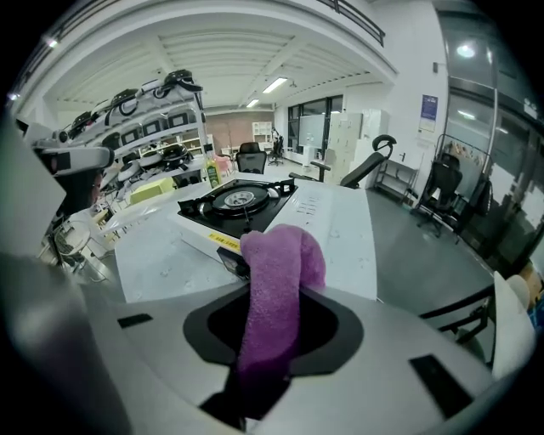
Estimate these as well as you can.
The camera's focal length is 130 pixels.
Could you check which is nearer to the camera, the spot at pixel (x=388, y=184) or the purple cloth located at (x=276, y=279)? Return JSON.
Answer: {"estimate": "purple cloth located at (x=276, y=279)"}
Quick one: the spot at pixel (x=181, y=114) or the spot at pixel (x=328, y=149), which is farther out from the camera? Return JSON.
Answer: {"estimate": "spot at pixel (x=328, y=149)"}
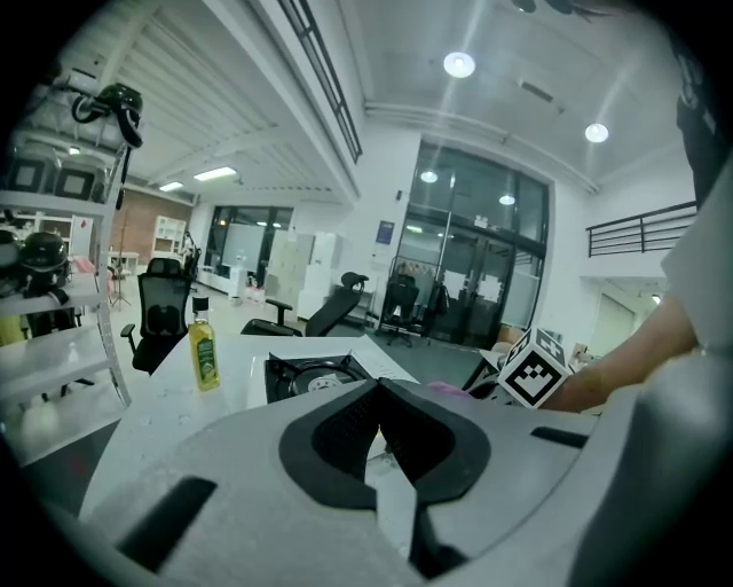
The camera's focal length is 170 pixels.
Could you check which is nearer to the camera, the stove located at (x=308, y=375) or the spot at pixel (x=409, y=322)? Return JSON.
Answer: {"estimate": "stove located at (x=308, y=375)"}
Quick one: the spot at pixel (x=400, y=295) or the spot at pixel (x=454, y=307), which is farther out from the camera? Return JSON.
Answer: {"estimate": "spot at pixel (x=454, y=307)"}
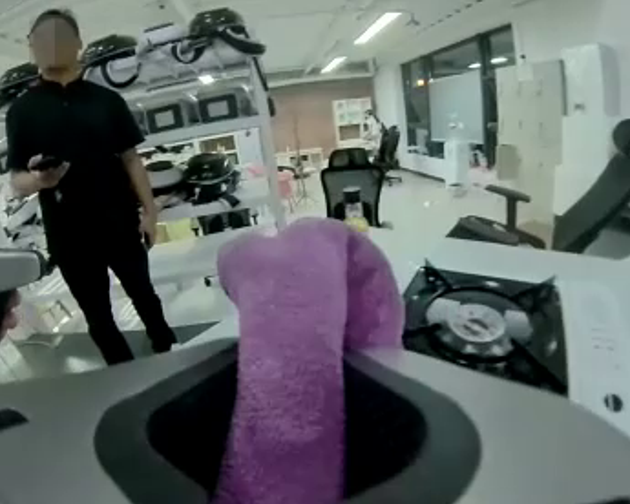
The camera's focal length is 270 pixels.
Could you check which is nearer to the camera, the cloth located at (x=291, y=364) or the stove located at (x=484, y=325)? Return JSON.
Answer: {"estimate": "cloth"}
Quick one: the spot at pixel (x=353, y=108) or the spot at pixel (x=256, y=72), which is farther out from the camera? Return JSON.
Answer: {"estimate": "spot at pixel (x=353, y=108)"}
